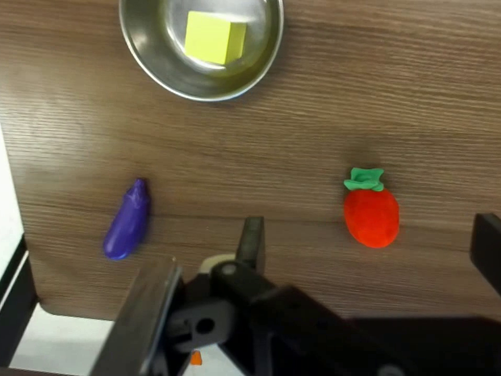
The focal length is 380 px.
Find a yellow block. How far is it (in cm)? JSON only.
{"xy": [214, 34], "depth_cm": 26.9}
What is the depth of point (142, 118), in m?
0.359
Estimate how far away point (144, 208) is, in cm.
38.1
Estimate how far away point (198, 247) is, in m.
0.410
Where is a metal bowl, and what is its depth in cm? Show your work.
Location: (202, 81)
Endpoints: (130, 50), (277, 50)
Apparent size = 277 - 130 = 147 px
Physical size ≈ 11.4 cm
Depth = focal length * physical size / apparent size = 380 * 11.4 / 147 = 29.5 cm
